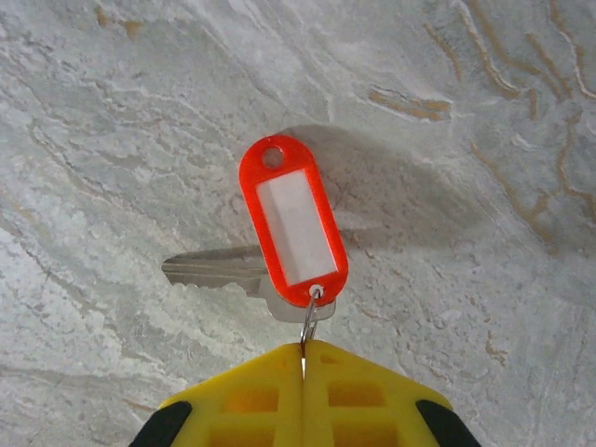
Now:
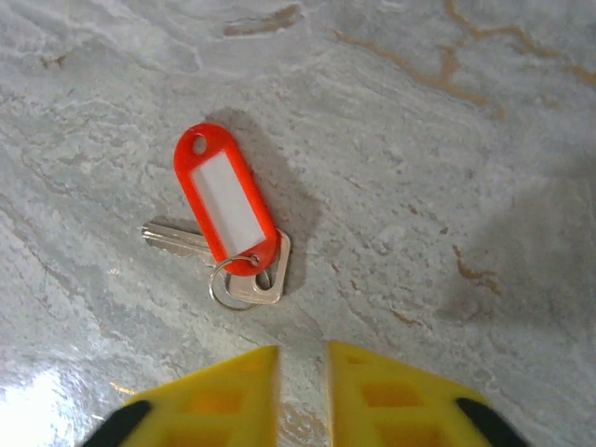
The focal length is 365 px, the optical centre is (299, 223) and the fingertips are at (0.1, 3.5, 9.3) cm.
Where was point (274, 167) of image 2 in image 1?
[375, 240]
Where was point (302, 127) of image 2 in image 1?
[412, 214]
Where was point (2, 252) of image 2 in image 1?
out of view
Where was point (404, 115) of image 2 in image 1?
[495, 231]
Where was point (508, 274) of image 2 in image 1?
[514, 354]
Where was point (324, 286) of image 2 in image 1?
[384, 343]
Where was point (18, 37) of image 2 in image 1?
out of view
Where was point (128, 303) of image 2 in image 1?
[168, 328]
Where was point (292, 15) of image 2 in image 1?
[441, 111]
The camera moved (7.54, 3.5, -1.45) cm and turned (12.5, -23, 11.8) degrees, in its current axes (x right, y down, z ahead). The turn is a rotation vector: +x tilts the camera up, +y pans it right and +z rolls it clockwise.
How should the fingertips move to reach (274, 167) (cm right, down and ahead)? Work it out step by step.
Same point in image 1: (375, 240)
Lens distortion: small
Without the rotation = (375, 240) rotated by (-12.5, 23, -11.8) degrees = (570, 296)
Parallax in x = 570 − 274 = 296 px
Pixels from centre = 570 − 299 = 271 px
Depth = (focal length × move right − pixels from centre × move ahead) ÷ parallax = (365 × 7.54 − 271 × (-1.45)) ÷ 296 = (2752.1 − (-392.95)) ÷ 296 = 3145.05 ÷ 296 = 10.6 cm
Right of the camera = (x − centre x) × depth ÷ focal length = (274 − 299) × 10.6 ÷ 365 = -0.7 cm
Down from the camera = (y − centre y) × depth ÷ focal length = (167 − 223) × 10.6 ÷ 365 = -1.6 cm
From the fingertips = (right, down, depth) − fingertips = (-0.7, -1.6, 10.6) − (0.1, 3.5, 9.3) = (-0.8, -5.1, 1.3) cm
Between the fingers? no
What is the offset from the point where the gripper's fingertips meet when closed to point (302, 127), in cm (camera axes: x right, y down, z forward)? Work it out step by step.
Same point in image 1: (412, 214)
Lens distortion: small
Without the rotation = (412, 214) rotated by (-12.5, 23, -11.8) degrees = (613, 256)
Parallax in x = 613 − 302 = 311 px
Pixels from centre = 613 − 299 = 314 px
Depth = (focal length × move right − pixels from centre × move ahead) ÷ parallax = (365 × 7.54 − 314 × (-1.45)) ÷ 311 = (2752.1 − (-455.3)) ÷ 311 = 3207.4 ÷ 311 = 10.3 cm
Right of the camera = (x − centre x) × depth ÷ focal length = (302 − 299) × 10.3 ÷ 365 = 0.1 cm
Down from the camera = (y − centre y) × depth ÷ focal length = (127 − 223) × 10.3 ÷ 365 = -2.7 cm
From the fingertips = (right, down, depth) − fingertips = (0.1, -2.7, 10.3) − (0.1, 3.5, 9.3) = (0.0, -6.2, 1.0) cm
Between the fingers? no
